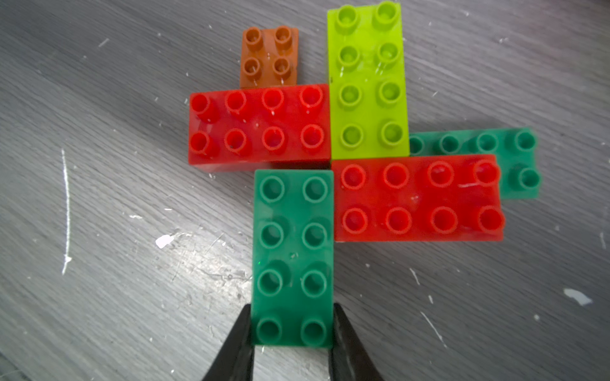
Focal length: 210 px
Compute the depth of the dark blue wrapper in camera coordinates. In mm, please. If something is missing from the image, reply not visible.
not visible
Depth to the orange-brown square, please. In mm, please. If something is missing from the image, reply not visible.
115 millimeters
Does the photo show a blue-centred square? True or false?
False
